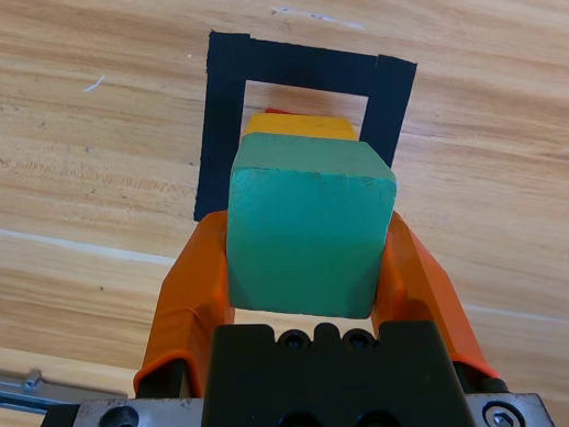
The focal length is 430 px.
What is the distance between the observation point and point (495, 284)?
0.26 metres

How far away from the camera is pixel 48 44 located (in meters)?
0.21

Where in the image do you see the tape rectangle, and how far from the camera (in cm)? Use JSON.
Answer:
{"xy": [293, 65], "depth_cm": 21.3}

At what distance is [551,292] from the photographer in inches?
10.13

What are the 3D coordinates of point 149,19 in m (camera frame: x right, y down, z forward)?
(-0.066, -0.096, 0.207)

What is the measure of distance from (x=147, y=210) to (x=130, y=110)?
0.06 m

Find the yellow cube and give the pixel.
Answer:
(299,127)

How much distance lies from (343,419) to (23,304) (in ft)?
0.91

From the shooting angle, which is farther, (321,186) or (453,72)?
(453,72)

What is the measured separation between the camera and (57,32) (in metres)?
0.21

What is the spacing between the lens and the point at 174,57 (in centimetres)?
21.4

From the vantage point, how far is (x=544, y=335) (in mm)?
269

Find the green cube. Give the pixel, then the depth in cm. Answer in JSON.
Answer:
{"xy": [310, 223], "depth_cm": 11.1}

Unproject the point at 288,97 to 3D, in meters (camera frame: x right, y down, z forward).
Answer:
(0.002, -0.060, 0.219)

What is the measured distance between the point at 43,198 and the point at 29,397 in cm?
14.4

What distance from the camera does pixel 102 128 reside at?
0.23 meters

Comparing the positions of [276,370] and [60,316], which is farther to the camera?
[60,316]

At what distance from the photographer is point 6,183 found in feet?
0.80

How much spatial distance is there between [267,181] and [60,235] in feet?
0.66

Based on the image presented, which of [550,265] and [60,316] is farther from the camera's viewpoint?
[60,316]
